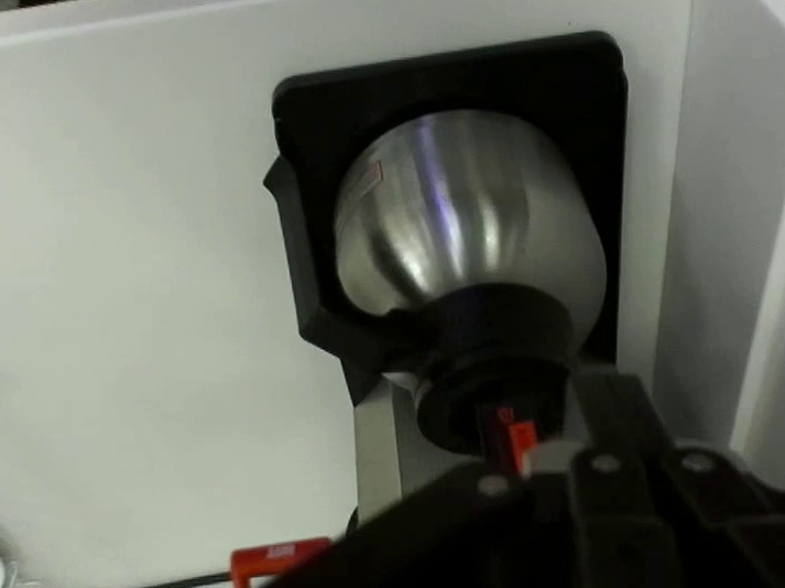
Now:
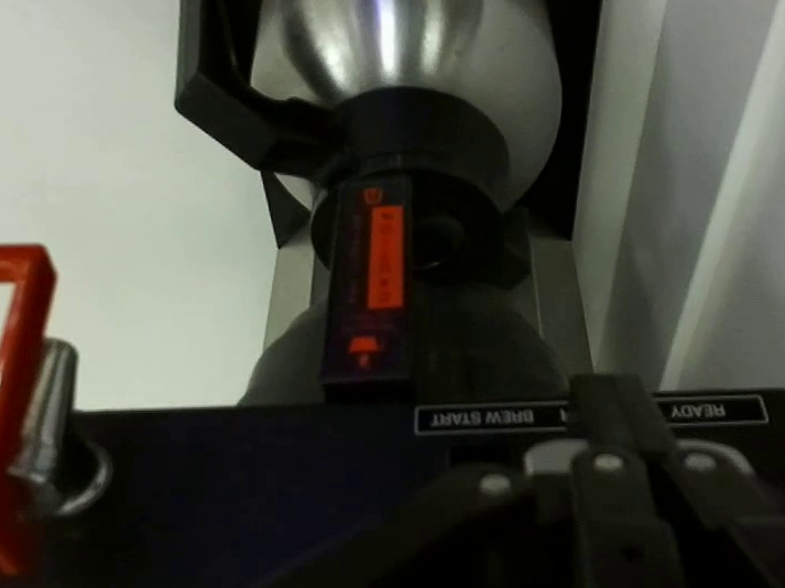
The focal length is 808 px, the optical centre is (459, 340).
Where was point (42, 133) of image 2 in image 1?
[136, 337]
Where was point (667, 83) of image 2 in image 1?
[687, 226]
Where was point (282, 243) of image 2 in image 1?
[357, 402]
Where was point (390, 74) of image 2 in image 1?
[463, 276]
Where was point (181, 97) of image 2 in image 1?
[305, 327]
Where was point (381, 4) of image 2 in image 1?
[448, 221]
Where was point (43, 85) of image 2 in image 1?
[138, 298]
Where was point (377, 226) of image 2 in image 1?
[514, 445]
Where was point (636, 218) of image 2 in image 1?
[671, 337]
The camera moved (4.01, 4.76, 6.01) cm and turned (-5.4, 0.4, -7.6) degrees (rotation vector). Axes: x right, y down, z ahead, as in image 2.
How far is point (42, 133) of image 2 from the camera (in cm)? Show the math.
In image 1: (136, 337)
Lens distortion: small
Corrected for the turn = (136, 337) rotated by (5.4, -0.4, 7.6) degrees = (135, 217)
Parallax in x = 135 − 42 = 93 px
Pixels from centre = 135 − 459 = -324 px
Depth = (focal length × move right − pixels from centre × move ahead) ÷ parallax = (808 × 4.01 − (-324) × 6.01) ÷ 93 = (3240.08 − (-1947.24)) ÷ 93 = 5187.32 ÷ 93 = 55.8 cm
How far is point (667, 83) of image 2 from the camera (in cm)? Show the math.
In image 1: (687, 226)
Lens distortion: small
Corrected for the turn = (687, 226) rotated by (5.4, -0.4, 7.6) degrees = (703, 179)
Parallax in y = 179 − 83 = 96 px
Pixels from centre = 179 − 340 = -161 px
Depth = (focal length × move down − pixels from centre × move ahead) ÷ parallax = (808 × 4.76 − (-161) × 6.01) ÷ 96 = (3846.08 − (-967.61)) ÷ 96 = 4813.69 ÷ 96 = 50.1 cm
